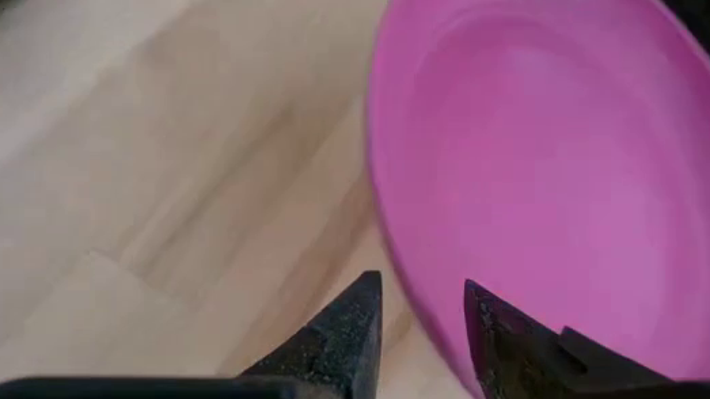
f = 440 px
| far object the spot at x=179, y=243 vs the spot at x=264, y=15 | spot at x=264, y=15 |
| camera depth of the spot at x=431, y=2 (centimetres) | 15.4 |
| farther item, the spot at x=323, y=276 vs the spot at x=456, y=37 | spot at x=323, y=276 |
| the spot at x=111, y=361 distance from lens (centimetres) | 17.3 |
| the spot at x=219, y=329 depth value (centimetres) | 19.0 |
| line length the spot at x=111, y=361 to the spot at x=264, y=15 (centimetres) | 17.7 |
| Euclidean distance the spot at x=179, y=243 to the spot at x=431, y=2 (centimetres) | 14.0 |
